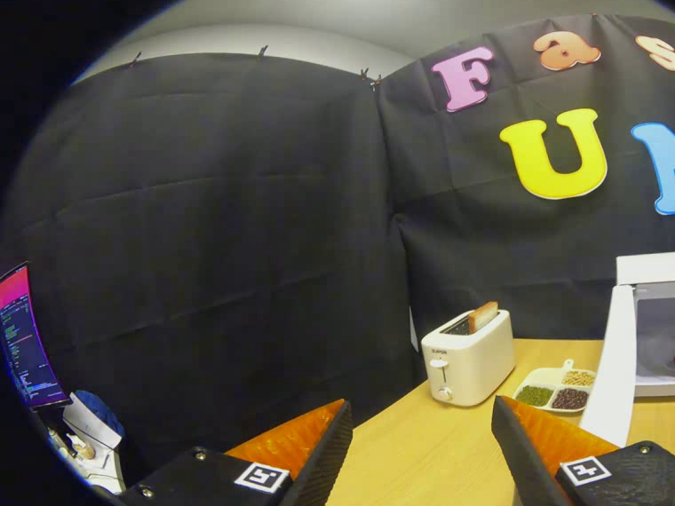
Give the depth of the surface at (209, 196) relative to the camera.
0.70 metres
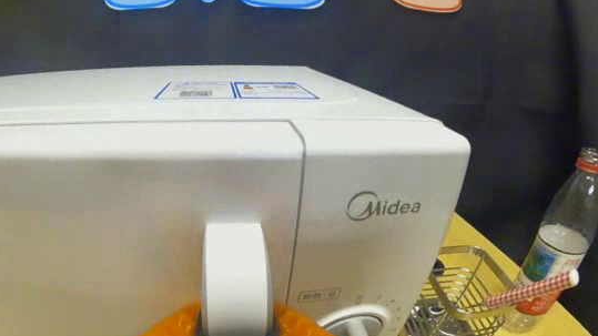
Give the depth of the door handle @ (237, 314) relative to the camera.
0.10 metres
